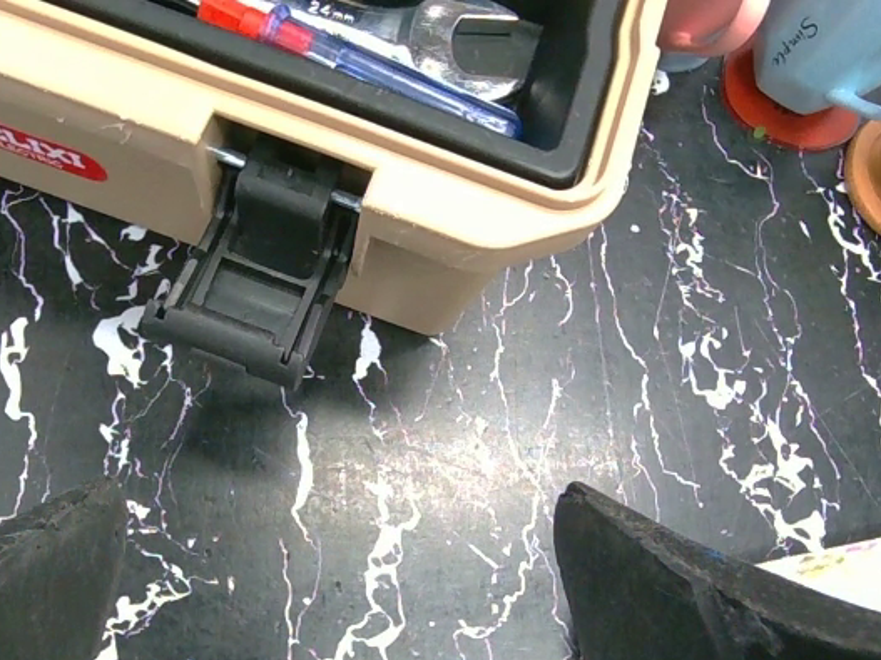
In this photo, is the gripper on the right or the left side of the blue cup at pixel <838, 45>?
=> left
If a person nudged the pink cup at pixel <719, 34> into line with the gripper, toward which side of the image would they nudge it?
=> left
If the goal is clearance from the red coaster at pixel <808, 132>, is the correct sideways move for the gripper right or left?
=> left
